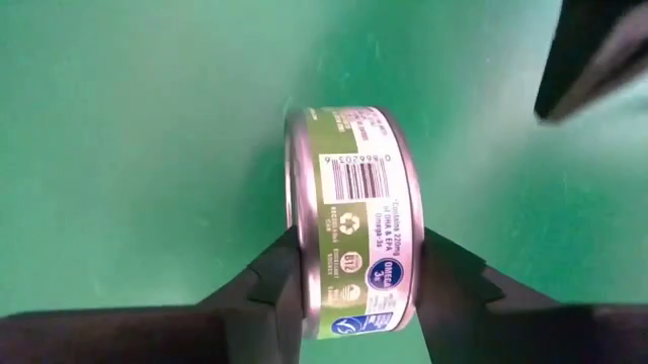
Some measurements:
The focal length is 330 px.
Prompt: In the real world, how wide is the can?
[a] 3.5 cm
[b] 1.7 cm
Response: a

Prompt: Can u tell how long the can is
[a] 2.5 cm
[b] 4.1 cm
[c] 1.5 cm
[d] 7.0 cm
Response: d

